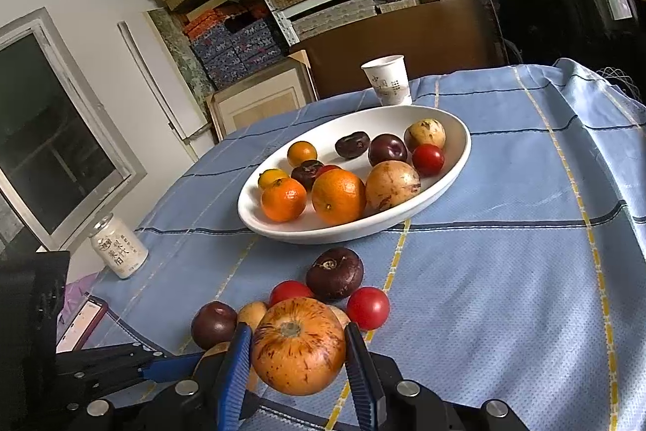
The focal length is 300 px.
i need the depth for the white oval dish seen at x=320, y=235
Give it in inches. approximately 8.7 in
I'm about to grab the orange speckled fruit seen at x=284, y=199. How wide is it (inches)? approximately 1.8 in
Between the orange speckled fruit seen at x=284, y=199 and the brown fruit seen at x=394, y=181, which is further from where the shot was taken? the orange speckled fruit
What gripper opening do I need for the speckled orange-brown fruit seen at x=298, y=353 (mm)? approximately 36 mm
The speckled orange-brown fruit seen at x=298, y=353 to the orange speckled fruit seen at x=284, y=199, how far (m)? approximately 0.199 m
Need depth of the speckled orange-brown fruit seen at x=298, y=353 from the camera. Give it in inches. approximately 4.2 in
